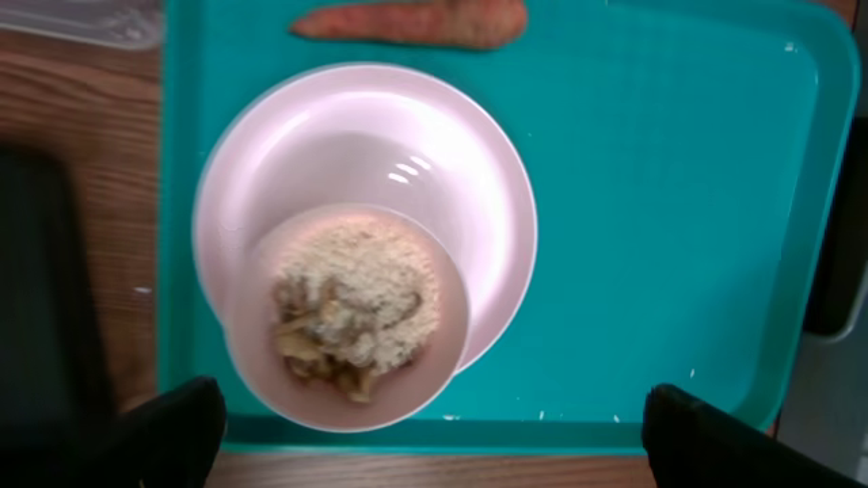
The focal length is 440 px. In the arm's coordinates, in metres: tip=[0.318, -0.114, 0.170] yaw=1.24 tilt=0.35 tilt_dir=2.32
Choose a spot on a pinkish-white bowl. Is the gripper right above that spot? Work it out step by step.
Pinkish-white bowl: pixel (312, 404)
Where the gripper would land: (386, 266)
Offset right in the picture ≈ -0.040 m
Offset up in the picture ≈ -0.071 m
Picture right, in the arm's axes = (cos(yaw), sin(yaw)) = (cos(1.24), sin(1.24)) = (0.325, 0.946)
Picture up, in the arm's axes = (-sin(yaw), cos(yaw)) = (-0.946, 0.325)
Move = offset right × picture right + offset up × picture up = -0.040 × (0.325, 0.946) + (-0.071) × (-0.946, 0.325) = (0.054, -0.061) m
Target = tip + move = (0.318, -0.114) + (0.054, -0.061) = (0.372, -0.175) m
Distance to move = √(0.054² + (-0.061)²) = 0.081 m
Lined up (within 0.02 m)? 0.081 ≥ 0.02, so no
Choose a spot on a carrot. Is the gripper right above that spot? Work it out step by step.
Carrot: pixel (475, 25)
Where the gripper would land: (386, 266)
Offset right in the picture ≈ 0.045 m
Offset up in the picture ≈ 0.127 m
Picture right, in the arm's axes = (cos(yaw), sin(yaw)) = (cos(1.24), sin(1.24)) = (0.325, 0.946)
Picture up, in the arm's axes = (-sin(yaw), cos(yaw)) = (-0.946, 0.325)
Move = offset right × picture right + offset up × picture up = 0.045 × (0.325, 0.946) + 0.127 × (-0.946, 0.325) = (-0.106, 0.084) m
Target = tip + move = (0.318, -0.114) + (-0.106, 0.084) = (0.212, -0.030) m
Distance to move = √((-0.106)² + 0.084²) = 0.135 m
Lined up (within 0.02 m)? 0.135 ≥ 0.02, so no
